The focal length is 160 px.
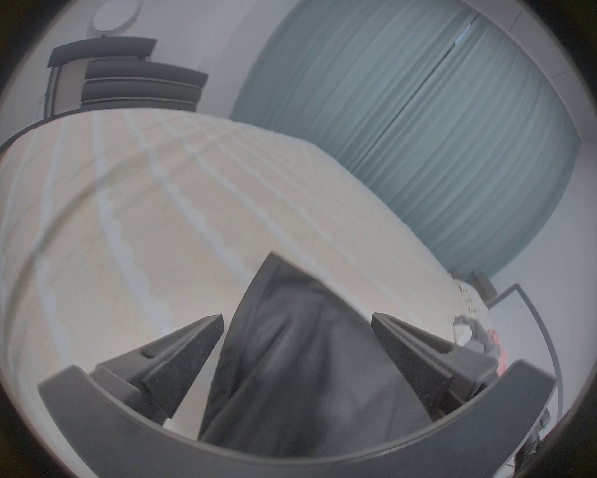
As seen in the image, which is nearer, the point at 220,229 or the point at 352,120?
the point at 220,229

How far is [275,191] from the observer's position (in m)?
0.269

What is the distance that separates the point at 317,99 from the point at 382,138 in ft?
2.164

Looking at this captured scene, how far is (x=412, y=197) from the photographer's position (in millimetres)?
1108

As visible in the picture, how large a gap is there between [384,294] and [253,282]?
0.711ft

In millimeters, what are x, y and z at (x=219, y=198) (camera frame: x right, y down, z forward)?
(-97, -49, 183)

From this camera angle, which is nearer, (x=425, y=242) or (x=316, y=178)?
(x=316, y=178)

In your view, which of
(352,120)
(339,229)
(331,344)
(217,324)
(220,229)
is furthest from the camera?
(352,120)

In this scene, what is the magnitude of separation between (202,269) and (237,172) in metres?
0.187

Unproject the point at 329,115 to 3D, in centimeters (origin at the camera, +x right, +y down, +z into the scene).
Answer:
(27.1, -105.2, 115.4)

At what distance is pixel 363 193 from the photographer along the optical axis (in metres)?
0.735

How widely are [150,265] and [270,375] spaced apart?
0.116 metres

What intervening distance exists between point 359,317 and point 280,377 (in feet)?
0.362

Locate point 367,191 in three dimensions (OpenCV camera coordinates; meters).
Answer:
(0.398, -0.270, 0.858)

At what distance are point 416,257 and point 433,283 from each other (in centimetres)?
12.0

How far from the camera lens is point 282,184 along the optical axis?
0.302 meters

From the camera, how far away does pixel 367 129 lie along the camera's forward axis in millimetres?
1072

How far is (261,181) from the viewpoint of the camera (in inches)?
10.50

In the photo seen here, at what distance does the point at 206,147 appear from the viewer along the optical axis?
25.0 cm

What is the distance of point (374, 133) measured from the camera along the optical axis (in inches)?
41.78

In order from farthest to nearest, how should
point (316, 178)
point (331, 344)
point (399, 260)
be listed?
point (316, 178), point (399, 260), point (331, 344)

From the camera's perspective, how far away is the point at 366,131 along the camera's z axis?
1.082 meters

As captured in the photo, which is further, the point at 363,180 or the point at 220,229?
the point at 363,180
